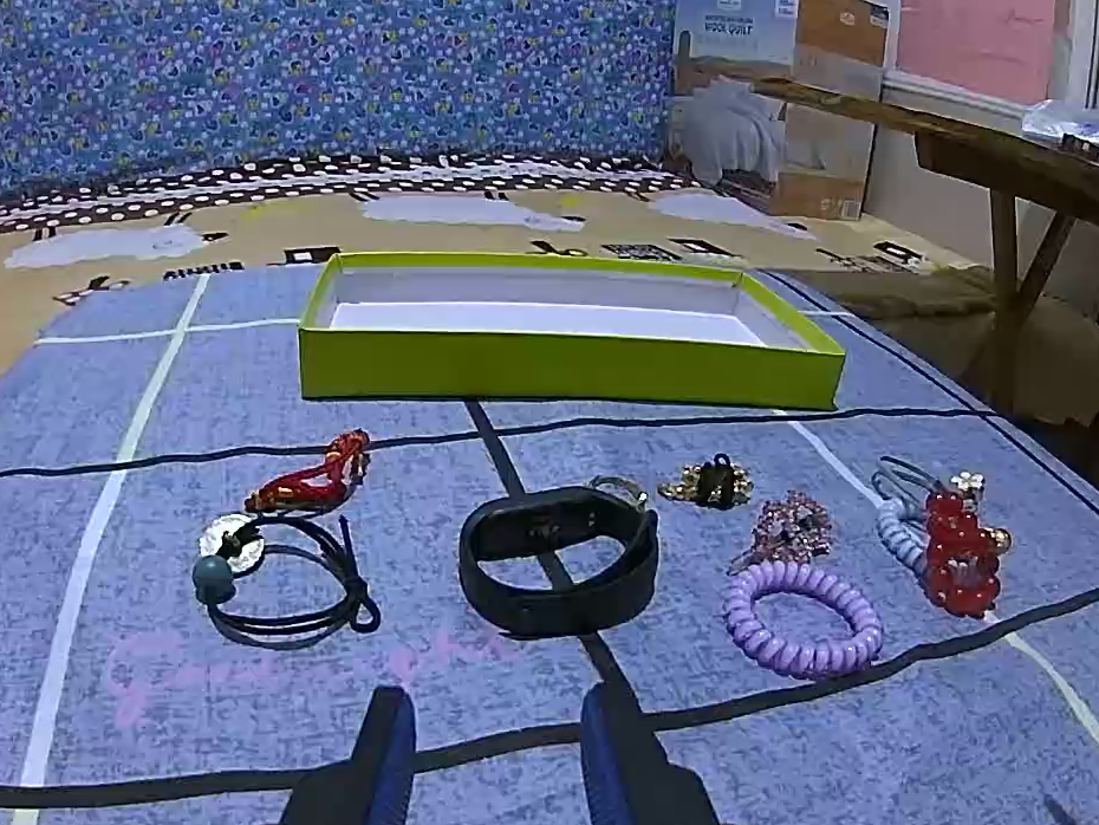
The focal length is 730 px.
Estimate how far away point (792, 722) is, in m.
0.183
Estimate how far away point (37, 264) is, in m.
0.817
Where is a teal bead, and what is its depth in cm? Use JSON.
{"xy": [212, 578], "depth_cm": 21.2}
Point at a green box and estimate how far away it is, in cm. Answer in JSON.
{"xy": [520, 305], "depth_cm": 45.9}
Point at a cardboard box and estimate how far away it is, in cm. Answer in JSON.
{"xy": [789, 161], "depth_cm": 125.5}
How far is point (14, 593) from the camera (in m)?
0.204
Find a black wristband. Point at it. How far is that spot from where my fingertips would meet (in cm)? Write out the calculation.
Where the fingertips would meet: at (492, 708), depth ~ 13.1 cm
Black wristband: at (534, 524), depth ~ 24.1 cm
Ahead = object depth - fingertip depth = 24.1 - 13.1 = 11.0 cm
Right of the fingertips ~ 1.4 cm
Down from the fingertips ~ -3.3 cm
Total distance = sqrt(ahead**2 + right**2 + down**2) = sqrt(11.0**2 + 1.4**2 + (-3.3)**2) = 11.6 cm
